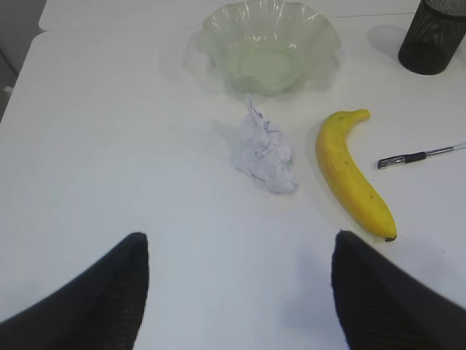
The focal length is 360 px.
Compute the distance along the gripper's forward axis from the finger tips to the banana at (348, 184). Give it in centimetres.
around 28.3 cm
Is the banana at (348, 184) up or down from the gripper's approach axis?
down
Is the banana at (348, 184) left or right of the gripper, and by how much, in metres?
0.130 m right
